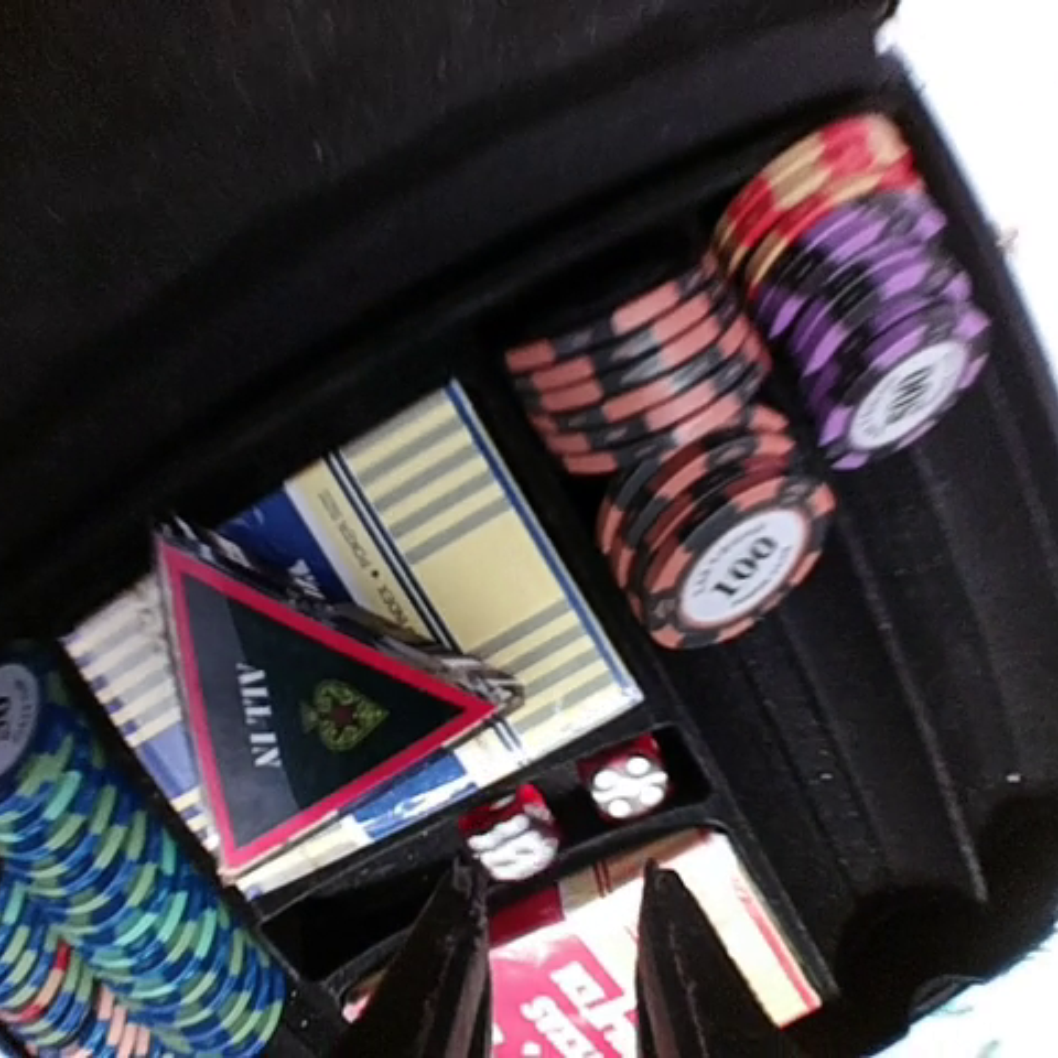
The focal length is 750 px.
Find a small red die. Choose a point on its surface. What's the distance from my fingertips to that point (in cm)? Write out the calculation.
Where the fingertips would meet: at (564, 899), depth ≈ 9.4 cm
Small red die: at (624, 776), depth ≈ 13.8 cm
Forward = object depth - fingertip depth = 13.8 - 9.4 = 4.4 cm
Right of the fingertips ≈ 1.2 cm
Down from the fingertips ≈ -0.2 cm
Straight-line distance = sqrt(forward^2 + right^2 + down^2) = sqrt(4.4^2 + 1.2^2 + (-0.2)^2) = 4.6 cm
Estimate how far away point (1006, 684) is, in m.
0.158
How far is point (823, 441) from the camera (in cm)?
12.7
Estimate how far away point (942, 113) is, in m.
0.146
